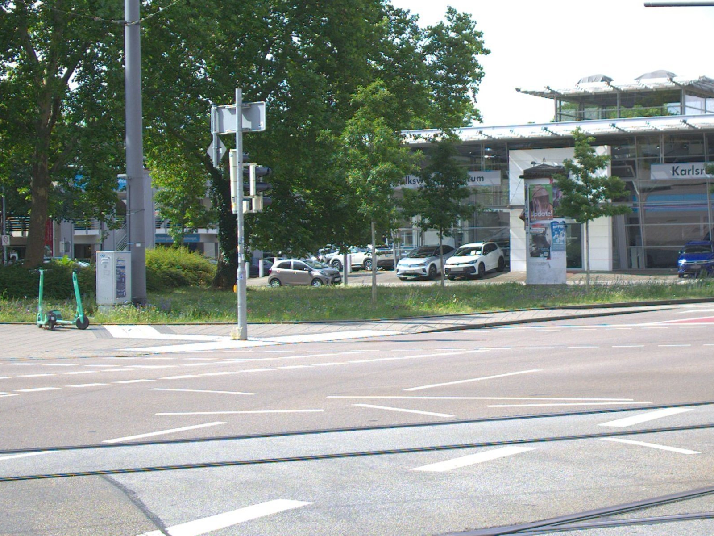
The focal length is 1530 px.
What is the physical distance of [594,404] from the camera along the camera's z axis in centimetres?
1463

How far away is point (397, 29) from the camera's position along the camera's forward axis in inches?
2022

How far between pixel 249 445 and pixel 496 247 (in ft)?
216

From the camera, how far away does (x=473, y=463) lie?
1068 centimetres

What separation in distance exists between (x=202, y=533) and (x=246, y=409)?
6371 millimetres

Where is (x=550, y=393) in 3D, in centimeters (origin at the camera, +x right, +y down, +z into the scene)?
(197, 127, 1557)

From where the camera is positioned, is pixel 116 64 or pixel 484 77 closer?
pixel 116 64

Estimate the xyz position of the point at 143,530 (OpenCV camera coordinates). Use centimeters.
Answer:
(-115, 140, 827)

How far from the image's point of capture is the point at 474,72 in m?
53.8

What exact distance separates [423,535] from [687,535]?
1381 mm

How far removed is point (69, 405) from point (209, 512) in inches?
259

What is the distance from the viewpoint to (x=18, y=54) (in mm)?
54452

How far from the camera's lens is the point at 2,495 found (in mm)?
9564

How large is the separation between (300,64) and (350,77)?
3.79m

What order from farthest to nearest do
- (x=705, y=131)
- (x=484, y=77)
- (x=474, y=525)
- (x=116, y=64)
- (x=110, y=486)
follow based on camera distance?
1. (x=705, y=131)
2. (x=484, y=77)
3. (x=116, y=64)
4. (x=110, y=486)
5. (x=474, y=525)

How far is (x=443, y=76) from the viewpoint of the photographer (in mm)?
52538

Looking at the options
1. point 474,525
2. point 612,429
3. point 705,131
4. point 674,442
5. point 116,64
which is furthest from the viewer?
point 705,131

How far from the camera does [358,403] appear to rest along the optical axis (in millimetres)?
14847

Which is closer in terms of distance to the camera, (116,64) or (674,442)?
(674,442)

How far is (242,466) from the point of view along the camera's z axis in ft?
35.6

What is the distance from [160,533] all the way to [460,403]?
6832mm

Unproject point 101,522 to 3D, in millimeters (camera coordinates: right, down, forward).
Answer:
(-1429, 1408, 8556)

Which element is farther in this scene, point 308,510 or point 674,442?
point 674,442
